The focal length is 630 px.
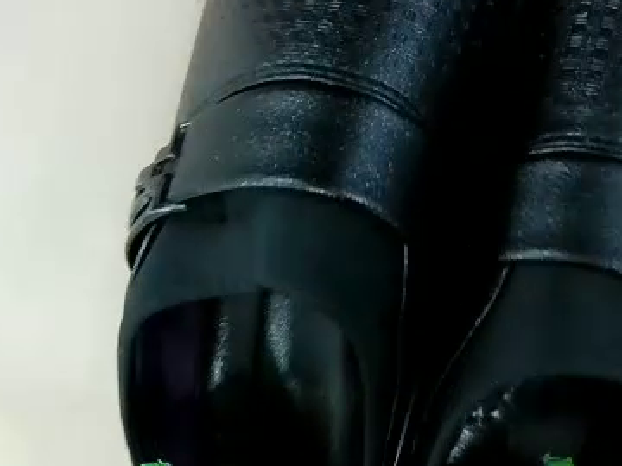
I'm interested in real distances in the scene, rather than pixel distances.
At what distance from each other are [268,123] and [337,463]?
0.070 metres

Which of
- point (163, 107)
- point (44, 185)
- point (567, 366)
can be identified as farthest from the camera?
point (44, 185)

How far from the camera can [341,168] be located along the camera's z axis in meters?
0.113

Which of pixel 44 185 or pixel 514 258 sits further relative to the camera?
pixel 44 185

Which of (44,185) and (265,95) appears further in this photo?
(44,185)

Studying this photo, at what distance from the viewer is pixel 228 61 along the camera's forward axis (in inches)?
5.17

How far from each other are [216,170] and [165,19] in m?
0.116

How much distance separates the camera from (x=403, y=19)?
0.124 metres

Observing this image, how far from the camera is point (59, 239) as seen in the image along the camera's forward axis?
0.241 metres

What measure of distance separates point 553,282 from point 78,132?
18.8 cm

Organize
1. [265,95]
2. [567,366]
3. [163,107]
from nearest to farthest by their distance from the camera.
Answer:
[567,366], [265,95], [163,107]

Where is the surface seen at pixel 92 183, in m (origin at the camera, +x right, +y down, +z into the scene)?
(-0.084, -0.020, 0.231)

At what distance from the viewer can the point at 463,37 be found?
0.129 metres

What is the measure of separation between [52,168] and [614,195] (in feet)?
0.673

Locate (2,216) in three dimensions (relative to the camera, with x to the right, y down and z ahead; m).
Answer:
(-0.132, -0.010, 0.248)

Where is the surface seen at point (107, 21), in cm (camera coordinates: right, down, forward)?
(-7.5, -8.0, 21.6)

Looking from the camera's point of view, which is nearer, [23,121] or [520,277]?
[520,277]

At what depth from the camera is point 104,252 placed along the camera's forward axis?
0.774ft

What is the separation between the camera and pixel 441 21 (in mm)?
126

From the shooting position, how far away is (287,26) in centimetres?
12.7

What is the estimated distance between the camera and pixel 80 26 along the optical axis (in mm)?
219

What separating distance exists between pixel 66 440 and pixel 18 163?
0.128m
